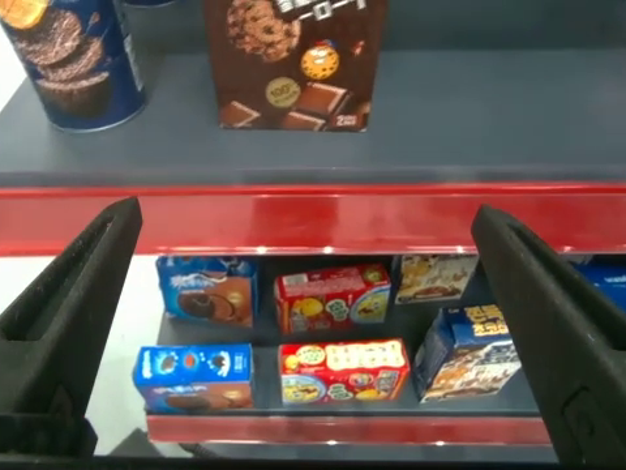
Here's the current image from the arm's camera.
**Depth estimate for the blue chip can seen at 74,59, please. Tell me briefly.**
21.1 centimeters, roughly.

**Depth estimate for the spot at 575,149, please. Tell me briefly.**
24.8 centimeters, roughly.

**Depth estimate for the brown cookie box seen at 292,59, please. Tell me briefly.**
21.2 centimeters, roughly.

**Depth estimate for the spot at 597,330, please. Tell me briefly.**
8.8 centimeters, roughly.

